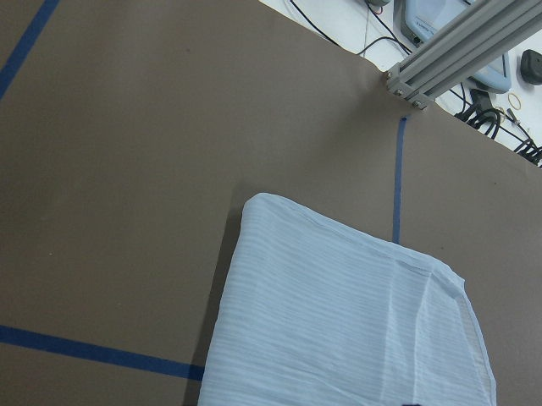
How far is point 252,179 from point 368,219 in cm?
14.2

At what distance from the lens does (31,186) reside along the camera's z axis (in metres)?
0.29

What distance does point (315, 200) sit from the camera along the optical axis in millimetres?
406

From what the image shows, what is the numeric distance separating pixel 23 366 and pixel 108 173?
0.15 metres

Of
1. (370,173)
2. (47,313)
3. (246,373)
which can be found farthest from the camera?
(370,173)

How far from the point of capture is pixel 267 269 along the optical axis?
0.35 metres

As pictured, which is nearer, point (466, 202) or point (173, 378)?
point (173, 378)

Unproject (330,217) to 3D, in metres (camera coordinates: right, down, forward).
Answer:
(0.061, 0.013, 0.408)

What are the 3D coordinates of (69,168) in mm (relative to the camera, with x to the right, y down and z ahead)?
(-155, -28, 302)

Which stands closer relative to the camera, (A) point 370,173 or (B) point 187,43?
(B) point 187,43

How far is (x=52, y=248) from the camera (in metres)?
0.28

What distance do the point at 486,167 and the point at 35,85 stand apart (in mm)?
565

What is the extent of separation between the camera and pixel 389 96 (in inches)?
20.28

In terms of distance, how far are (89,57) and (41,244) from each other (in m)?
0.17

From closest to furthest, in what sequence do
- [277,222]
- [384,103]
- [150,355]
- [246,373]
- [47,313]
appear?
[47,313], [150,355], [246,373], [277,222], [384,103]

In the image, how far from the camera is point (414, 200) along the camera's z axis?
476 millimetres

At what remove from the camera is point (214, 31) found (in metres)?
0.41

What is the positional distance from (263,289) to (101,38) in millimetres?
265

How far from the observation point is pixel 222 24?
42.0 centimetres

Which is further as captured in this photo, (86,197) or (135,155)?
(135,155)

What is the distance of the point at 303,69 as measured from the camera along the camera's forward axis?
45.7cm

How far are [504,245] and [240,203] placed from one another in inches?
15.31

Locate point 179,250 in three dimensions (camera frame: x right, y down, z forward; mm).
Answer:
(-75, 37, 323)
